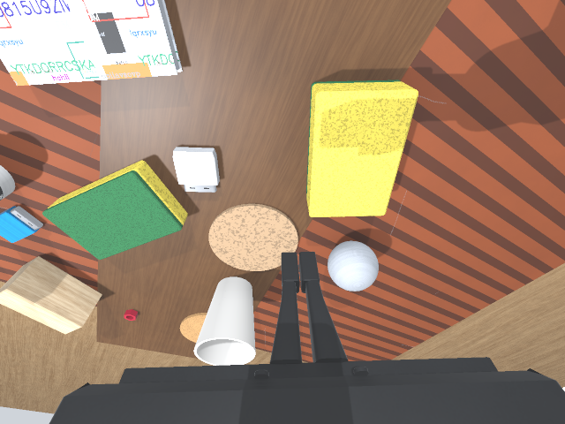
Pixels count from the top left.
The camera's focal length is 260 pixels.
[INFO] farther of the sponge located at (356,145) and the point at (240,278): point at (240,278)
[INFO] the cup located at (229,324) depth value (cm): 29
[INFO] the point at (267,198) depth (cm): 28
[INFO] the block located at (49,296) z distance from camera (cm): 32
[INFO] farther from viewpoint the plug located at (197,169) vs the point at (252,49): plug located at (197,169)
